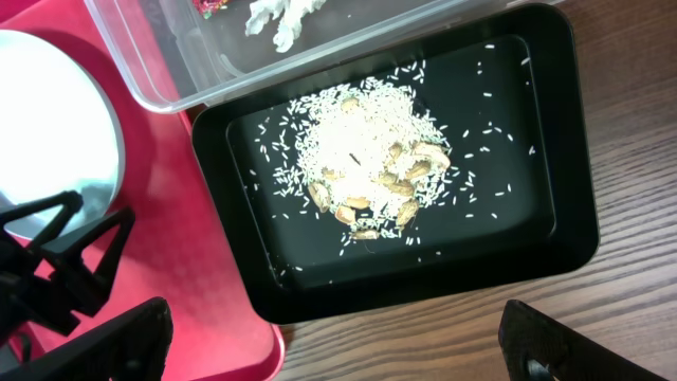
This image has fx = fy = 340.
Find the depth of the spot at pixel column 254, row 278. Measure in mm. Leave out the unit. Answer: 298
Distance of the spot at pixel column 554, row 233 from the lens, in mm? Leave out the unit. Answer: 274
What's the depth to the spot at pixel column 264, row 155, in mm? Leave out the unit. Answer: 293
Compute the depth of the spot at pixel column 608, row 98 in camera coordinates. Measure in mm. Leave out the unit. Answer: 251
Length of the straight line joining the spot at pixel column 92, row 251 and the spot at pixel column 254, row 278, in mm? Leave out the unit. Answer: 175
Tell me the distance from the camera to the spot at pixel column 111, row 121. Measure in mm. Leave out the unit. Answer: 279
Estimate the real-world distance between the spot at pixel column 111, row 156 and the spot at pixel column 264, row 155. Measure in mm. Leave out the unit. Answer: 142
